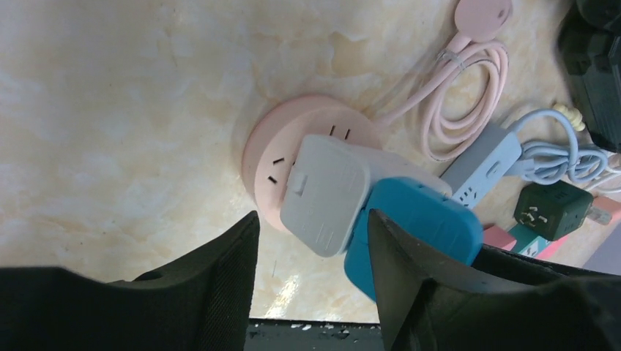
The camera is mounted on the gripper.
[request] If the robot clears objects from left to right in the image, which does it pick first, the dark green socket cube at [553, 206] or the pink round socket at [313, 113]?
[reply] the pink round socket
[request] If this image were shown on a transparent display and viewed from its front, is the dark green socket cube at [553, 206] to the left or right of the pink round socket?
[reply] right
[request] If y counts upward from the bottom of the image, does max(y of the dark green socket cube at [553, 206], y of the pink round socket) equal the y of the dark green socket cube at [553, 206]?
[reply] no
[request] If paint floods the photo upward from the bottom, does the pink round socket stay clear of it longer than the dark green socket cube at [553, 206]?
[reply] yes
